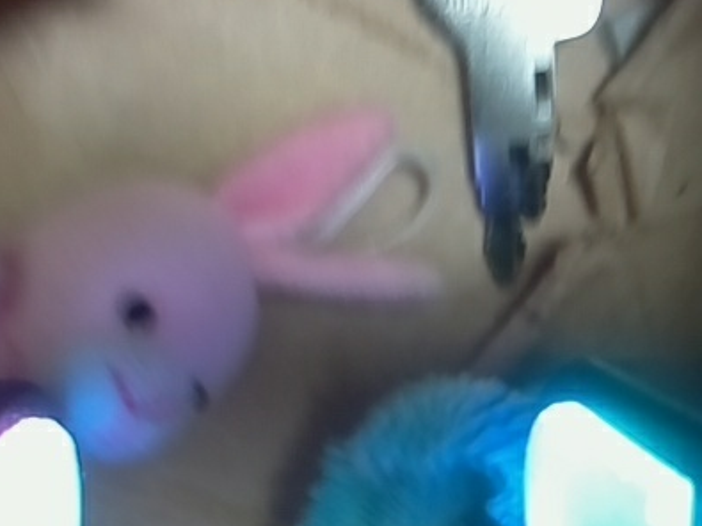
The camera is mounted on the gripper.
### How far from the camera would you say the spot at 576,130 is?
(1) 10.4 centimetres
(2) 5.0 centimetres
1

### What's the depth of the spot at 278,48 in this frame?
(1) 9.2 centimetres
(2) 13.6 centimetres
1

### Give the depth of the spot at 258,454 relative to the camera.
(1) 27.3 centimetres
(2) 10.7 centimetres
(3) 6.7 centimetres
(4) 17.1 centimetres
2

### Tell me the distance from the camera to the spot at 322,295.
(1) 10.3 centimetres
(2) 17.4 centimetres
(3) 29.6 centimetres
1

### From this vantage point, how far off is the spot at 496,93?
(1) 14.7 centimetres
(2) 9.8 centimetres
2

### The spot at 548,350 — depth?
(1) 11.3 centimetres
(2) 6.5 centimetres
1

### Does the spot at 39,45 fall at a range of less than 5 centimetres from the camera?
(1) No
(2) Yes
1

